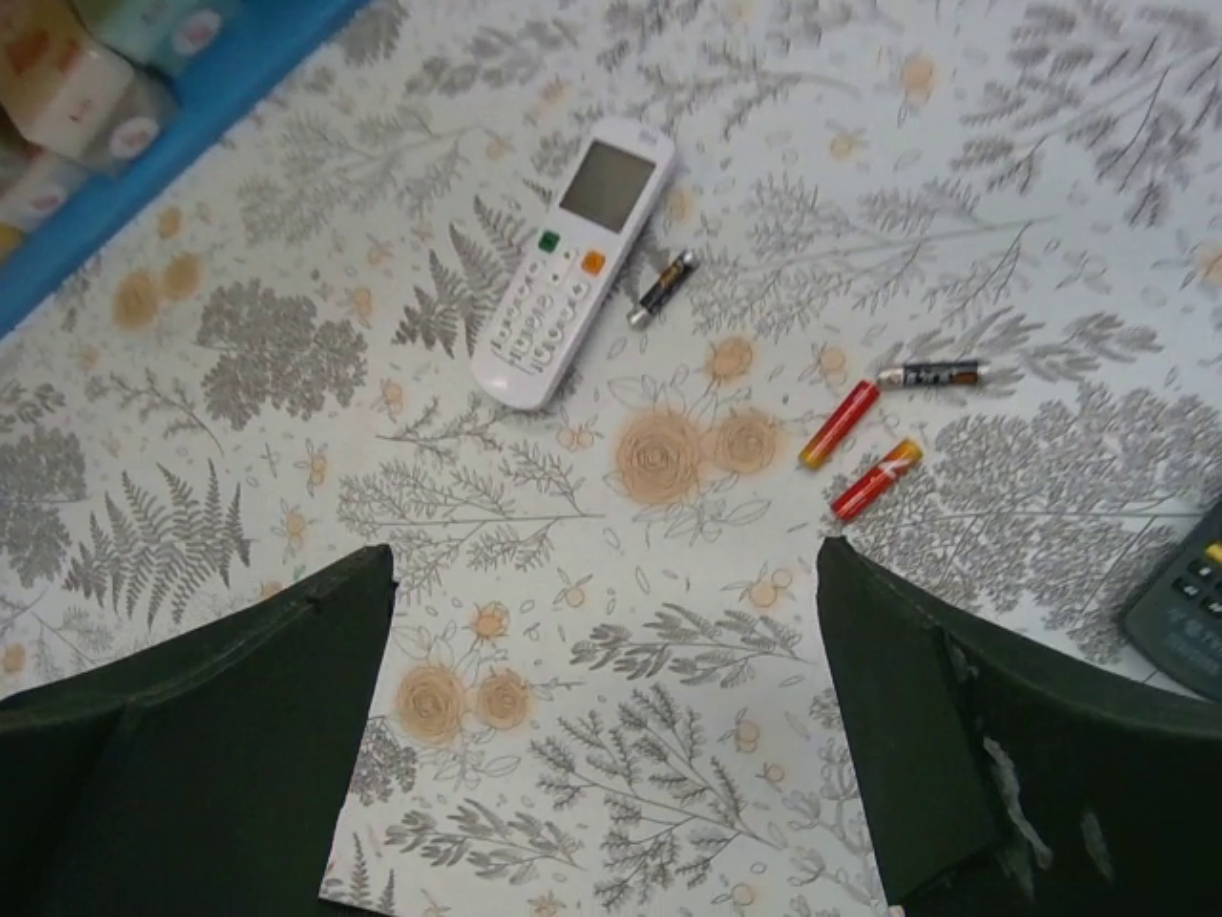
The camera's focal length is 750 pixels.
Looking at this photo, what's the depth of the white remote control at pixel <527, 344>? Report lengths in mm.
352 mm
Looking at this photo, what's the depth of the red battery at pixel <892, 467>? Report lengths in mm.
306 mm
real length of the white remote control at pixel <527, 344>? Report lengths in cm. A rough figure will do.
14 cm
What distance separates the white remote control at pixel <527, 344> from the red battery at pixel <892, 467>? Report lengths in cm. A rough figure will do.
17 cm
